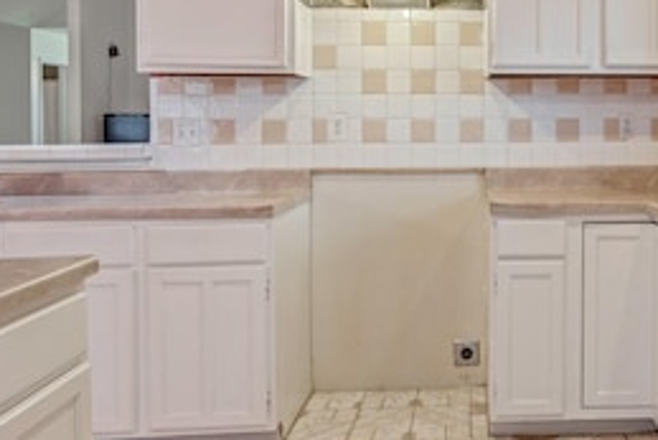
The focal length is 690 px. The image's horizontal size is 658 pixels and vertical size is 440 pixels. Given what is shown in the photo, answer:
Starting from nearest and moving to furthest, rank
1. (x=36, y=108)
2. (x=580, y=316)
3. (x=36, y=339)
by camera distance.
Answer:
(x=36, y=339)
(x=580, y=316)
(x=36, y=108)

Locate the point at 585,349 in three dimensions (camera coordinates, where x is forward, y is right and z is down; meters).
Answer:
(2.42, 0.92, 0.47)

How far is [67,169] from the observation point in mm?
3219

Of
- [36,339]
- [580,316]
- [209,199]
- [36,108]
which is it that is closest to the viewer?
[36,339]

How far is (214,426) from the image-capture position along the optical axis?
2.70m

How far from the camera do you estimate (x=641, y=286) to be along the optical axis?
2.31m

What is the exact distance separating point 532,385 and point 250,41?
1643 millimetres

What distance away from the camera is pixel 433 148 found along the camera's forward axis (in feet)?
9.88

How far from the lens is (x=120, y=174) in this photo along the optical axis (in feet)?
10.4

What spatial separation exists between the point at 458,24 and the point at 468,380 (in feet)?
5.09

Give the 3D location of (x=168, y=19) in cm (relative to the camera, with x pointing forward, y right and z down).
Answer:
(276, -56, -76)

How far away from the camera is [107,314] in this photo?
2.68 meters

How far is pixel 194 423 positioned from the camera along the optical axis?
2.72m

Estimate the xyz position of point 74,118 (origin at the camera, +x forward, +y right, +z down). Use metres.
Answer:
(7.56, -2.32, -1.05)

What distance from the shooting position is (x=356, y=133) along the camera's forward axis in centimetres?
306

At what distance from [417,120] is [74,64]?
15.4 feet

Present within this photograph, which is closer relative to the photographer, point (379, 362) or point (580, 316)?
point (580, 316)

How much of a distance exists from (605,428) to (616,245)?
0.69 m

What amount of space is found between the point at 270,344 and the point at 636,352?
4.23 ft

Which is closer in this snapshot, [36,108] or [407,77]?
[407,77]

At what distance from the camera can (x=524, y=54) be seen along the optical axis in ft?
8.41

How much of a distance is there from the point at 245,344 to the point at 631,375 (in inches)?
53.6

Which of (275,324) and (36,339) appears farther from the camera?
(275,324)
